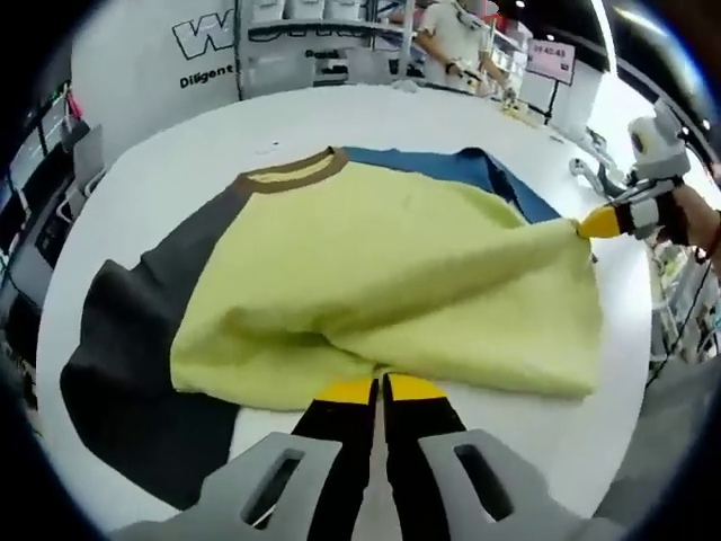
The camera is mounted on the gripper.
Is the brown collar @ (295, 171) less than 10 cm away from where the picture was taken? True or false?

False

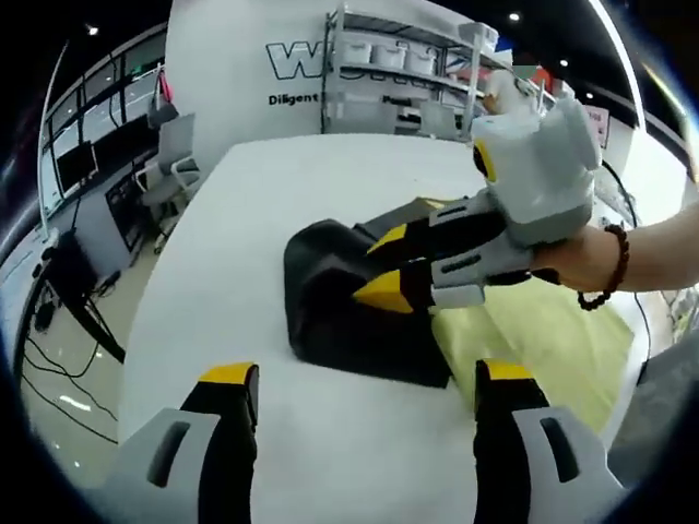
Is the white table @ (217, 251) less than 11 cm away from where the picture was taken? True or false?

False

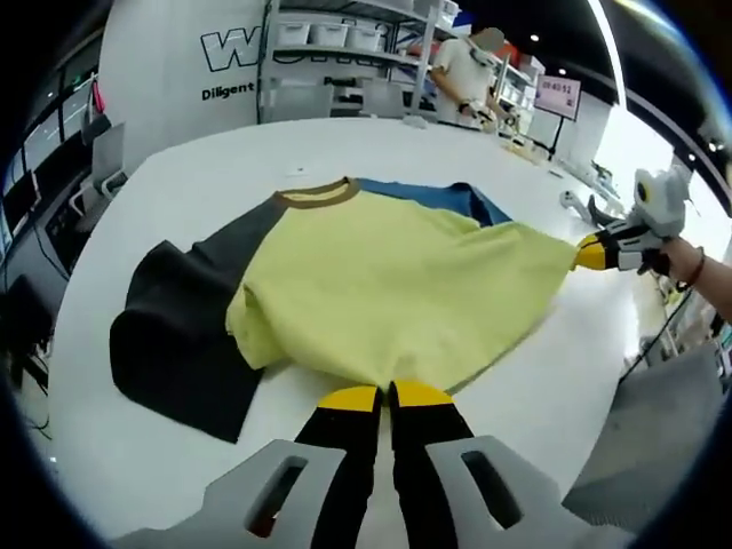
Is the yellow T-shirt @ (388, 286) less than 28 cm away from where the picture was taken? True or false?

True

